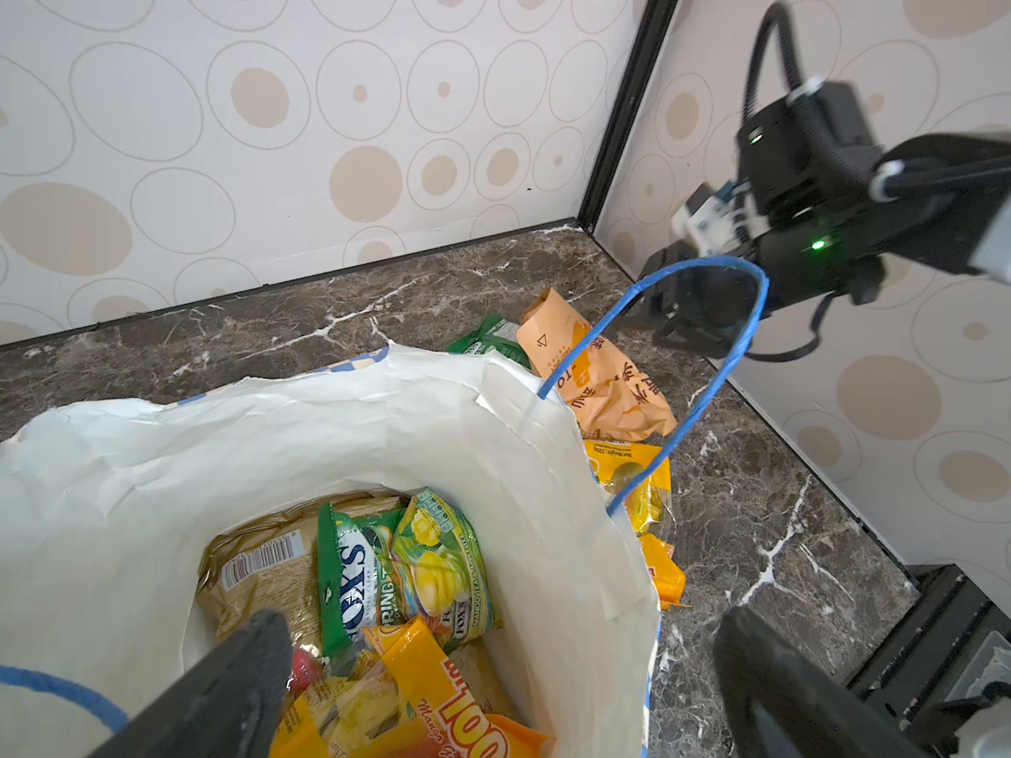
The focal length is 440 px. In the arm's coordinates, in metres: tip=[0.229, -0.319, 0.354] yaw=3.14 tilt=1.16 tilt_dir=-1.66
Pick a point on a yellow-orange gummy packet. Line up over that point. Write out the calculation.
Yellow-orange gummy packet: pixel (462, 727)
Spot straight below the gripper: (425, 725)
Gap right in the image ≈ 0.023 m
Gap up in the image ≈ -0.001 m
Image right, in the arm's axes = (cos(yaw), sin(yaw)) = (cos(3.14), sin(3.14)) = (-1.000, 0.002)
Image up, in the arm's axes = (-sin(yaw), cos(yaw)) = (-0.002, -1.000)
Move = gap right × image right + gap up × image up = 0.023 × (-1.000, 0.002) + (-0.001) × (-0.002, -1.000) = (-0.023, 0.001) m
New position = tip + move = (0.229, -0.319) + (-0.023, 0.001) = (0.206, -0.318) m
Distance to move = √((-0.023)² + 0.001²) = 0.023 m
Lined up to begin with (within 0.02 m)? 0.023 ≥ 0.02, so no
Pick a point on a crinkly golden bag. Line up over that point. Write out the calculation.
Crinkly golden bag: pixel (260, 572)
Spot straight below the gripper: (425, 725)
Gap right in the image ≈ -0.133 m
Gap up in the image ≈ 0.092 m
Image right, in the arm's axes = (cos(yaw), sin(yaw)) = (cos(3.14), sin(3.14)) = (-1.000, 0.002)
Image up, in the arm's axes = (-sin(yaw), cos(yaw)) = (-0.002, -1.000)
Move = gap right × image right + gap up × image up = -0.133 × (-1.000, 0.002) + 0.092 × (-0.002, -1.000) = (0.133, -0.092) m
New position = tip + move = (0.229, -0.319) + (0.133, -0.092) = (0.362, -0.411) m
Distance to move = √(0.133² + (-0.092)²) = 0.162 m
Lined up to begin with (within 0.02 m)? 0.162 ≥ 0.02, so no
